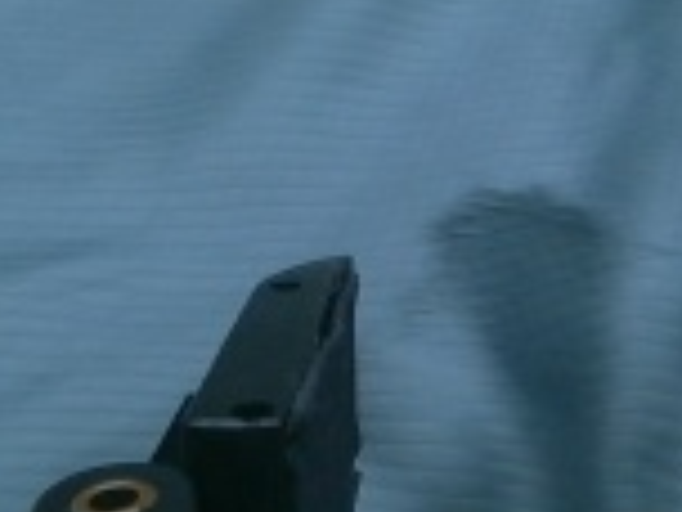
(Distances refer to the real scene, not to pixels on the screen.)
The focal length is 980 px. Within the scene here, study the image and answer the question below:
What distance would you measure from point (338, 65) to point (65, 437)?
7.9cm

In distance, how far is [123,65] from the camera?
6.88 inches

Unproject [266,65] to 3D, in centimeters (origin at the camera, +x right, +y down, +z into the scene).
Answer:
(-1.2, -3.3, 17.5)

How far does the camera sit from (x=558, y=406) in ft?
0.45

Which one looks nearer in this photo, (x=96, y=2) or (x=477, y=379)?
(x=477, y=379)

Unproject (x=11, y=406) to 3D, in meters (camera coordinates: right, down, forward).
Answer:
(-0.046, 0.021, 0.142)

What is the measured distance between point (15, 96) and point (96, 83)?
0.01 m

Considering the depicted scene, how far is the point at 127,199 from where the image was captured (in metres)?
0.16

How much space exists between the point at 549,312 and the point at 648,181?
3.2 cm

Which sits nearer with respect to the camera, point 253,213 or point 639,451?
point 639,451

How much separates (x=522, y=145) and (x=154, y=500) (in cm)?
11.0

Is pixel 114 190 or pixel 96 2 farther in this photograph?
pixel 96 2

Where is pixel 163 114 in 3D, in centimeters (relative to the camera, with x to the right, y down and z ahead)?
(-2.9, -2.4, 16.9)

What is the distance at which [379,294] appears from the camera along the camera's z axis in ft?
0.49

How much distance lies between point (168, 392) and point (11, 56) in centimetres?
7.1

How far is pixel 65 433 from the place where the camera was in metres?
0.14

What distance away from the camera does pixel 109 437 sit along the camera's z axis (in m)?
0.14

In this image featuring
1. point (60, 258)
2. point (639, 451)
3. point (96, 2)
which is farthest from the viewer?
point (96, 2)

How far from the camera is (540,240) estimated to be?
15.2 cm

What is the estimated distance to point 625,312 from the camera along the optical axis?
14.6cm

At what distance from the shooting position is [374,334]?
5.79 inches

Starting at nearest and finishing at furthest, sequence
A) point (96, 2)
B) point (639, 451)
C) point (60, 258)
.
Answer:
1. point (639, 451)
2. point (60, 258)
3. point (96, 2)

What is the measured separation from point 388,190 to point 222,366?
3.27 inches
